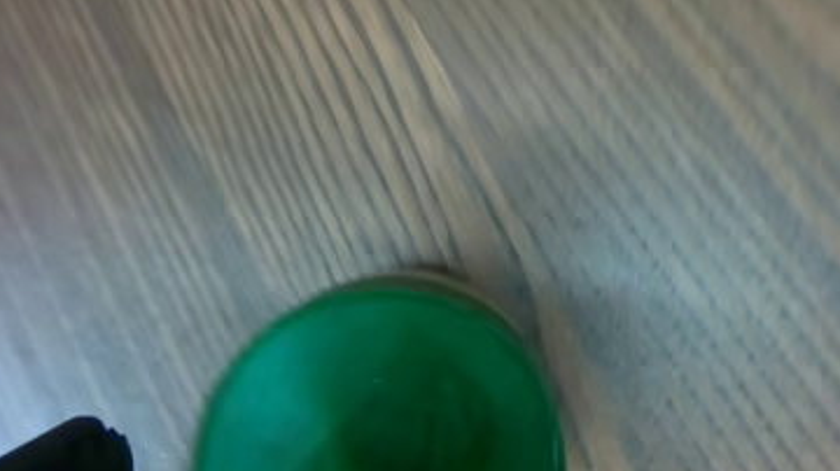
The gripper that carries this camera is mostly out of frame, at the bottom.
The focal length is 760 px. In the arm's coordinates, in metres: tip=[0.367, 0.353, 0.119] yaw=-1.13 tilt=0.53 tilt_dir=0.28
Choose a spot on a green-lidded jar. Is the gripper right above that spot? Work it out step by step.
Green-lidded jar: pixel (379, 467)
Going straight down, the gripper lands at: (496, 406)
Gap right in the picture: about -0.020 m
Gap up in the picture: about -0.009 m
Picture right, in the arm's axes = (cos(yaw), sin(yaw)) = (cos(-1.13), sin(-1.13)) = (0.427, -0.904)
Picture up, in the arm's axes = (-sin(yaw), cos(yaw)) = (0.904, 0.427)
Move = gap right * picture right + gap up * picture up = -0.020 * (0.427, -0.904) + (-0.009) * (0.904, 0.427) = (-0.017, 0.014) m
New position = tip + move = (0.367, 0.353) + (-0.017, 0.014) = (0.350, 0.367) m
Length of the move = sqrt((-0.017)^2 + 0.014^2) = 0.022 m
Lined up (within 0.02 m)? 0.022 >= 0.02, so no
